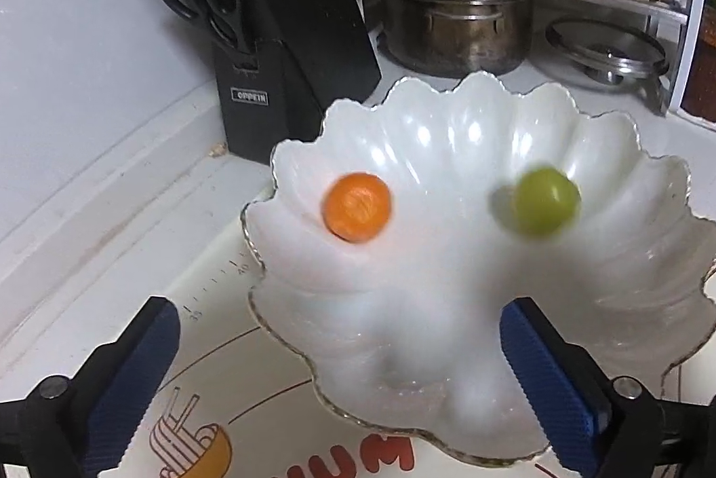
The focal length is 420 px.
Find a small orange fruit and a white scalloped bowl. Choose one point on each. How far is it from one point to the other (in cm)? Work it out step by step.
Small orange fruit: pixel (357, 203), depth: about 27.6 cm
White scalloped bowl: pixel (391, 319), depth: about 23.9 cm
Offset across the image: about 7.0 cm
Depth offset = 27.6 - 23.9 = 3.7 cm
Total distance = sqrt(offset across the image^2 + depth offset^2) = sqrt(7.0^2 + 3.7^2) = 7.9 cm
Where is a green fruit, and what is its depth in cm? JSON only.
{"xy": [546, 197], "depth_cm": 25.4}
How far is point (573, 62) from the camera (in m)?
0.478
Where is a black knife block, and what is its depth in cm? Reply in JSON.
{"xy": [301, 13], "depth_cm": 31.1}
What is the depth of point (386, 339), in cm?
22.7
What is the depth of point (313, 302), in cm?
23.1
